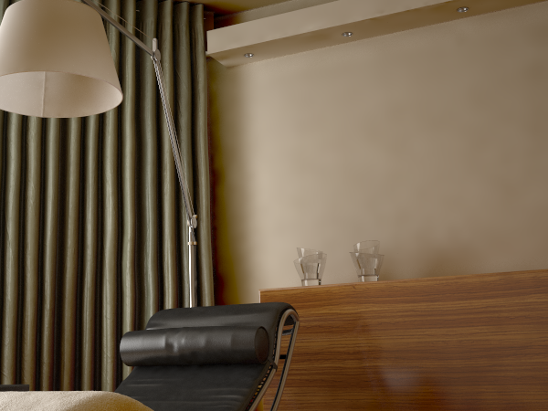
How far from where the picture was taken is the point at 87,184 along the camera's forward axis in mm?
3912

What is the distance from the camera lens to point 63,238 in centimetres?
384

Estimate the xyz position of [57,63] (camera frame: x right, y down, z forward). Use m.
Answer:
(-0.63, -0.42, 2.31)

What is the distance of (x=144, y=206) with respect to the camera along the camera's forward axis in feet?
13.1

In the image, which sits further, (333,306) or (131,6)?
(131,6)

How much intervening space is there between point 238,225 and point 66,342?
1.07 m

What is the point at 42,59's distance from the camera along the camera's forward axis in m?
2.30

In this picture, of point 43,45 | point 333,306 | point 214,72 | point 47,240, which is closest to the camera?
point 43,45

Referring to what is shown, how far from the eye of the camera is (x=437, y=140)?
3887 mm

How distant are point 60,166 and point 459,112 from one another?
1.94 m

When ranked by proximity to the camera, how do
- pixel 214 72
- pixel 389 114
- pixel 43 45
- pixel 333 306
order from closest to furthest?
1. pixel 43 45
2. pixel 333 306
3. pixel 389 114
4. pixel 214 72

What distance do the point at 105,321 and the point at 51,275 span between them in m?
0.34

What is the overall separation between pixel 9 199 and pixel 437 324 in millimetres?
1998

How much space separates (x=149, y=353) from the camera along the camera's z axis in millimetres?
2941

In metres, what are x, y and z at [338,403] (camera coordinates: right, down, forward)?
(0.26, 0.82, 3.42)

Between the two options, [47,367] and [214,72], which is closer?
[47,367]

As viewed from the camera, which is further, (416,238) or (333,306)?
(416,238)

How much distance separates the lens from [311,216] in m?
4.08

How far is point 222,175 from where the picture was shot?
170 inches

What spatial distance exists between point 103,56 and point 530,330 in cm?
191

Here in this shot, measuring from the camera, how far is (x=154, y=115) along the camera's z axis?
408 centimetres

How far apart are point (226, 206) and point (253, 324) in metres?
1.39

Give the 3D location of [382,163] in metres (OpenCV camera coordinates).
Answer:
(0.52, -0.20, 3.98)
